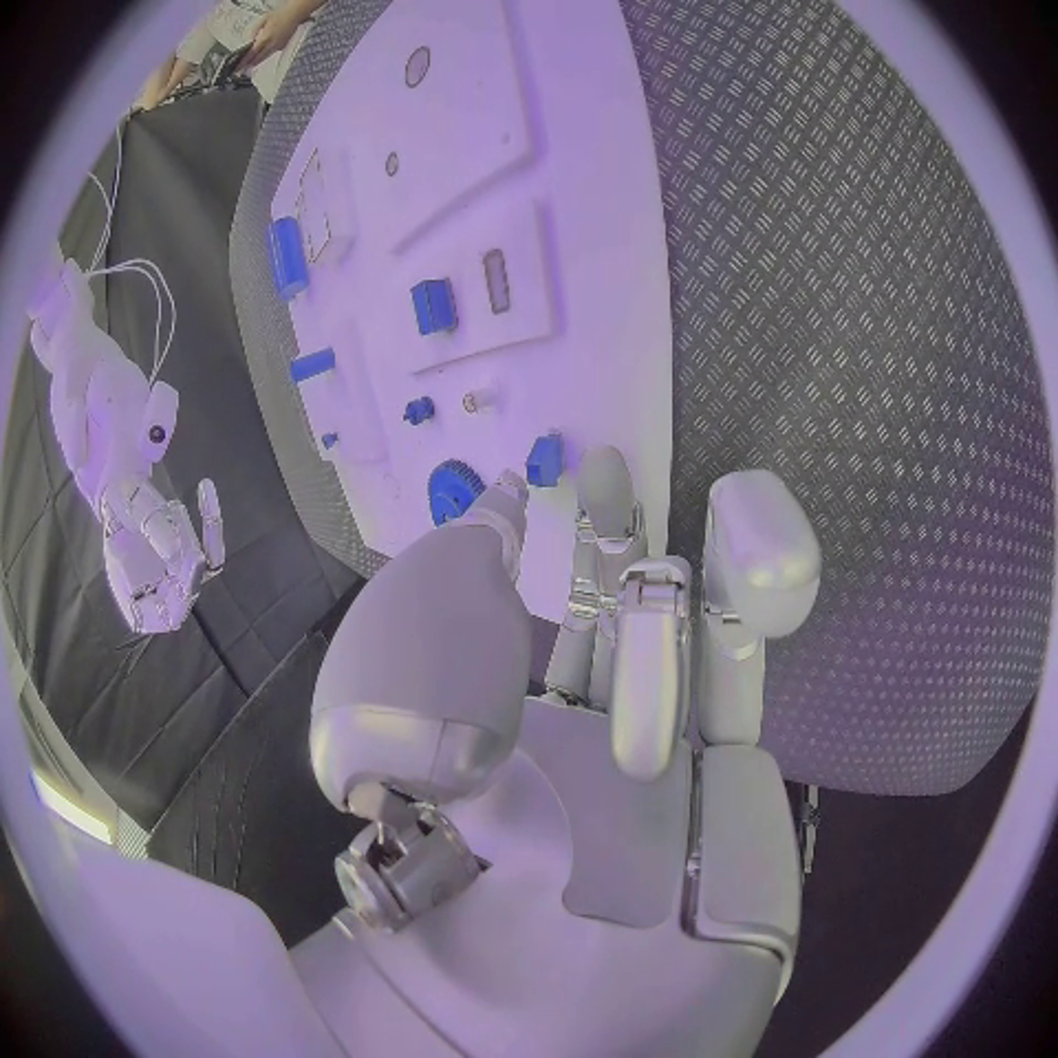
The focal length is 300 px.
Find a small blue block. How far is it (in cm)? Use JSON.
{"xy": [435, 307], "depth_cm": 12.8}
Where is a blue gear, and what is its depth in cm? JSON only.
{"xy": [452, 486], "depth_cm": 19.0}
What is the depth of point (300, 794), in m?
0.55
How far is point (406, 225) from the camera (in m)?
0.13
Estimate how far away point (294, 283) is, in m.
0.19
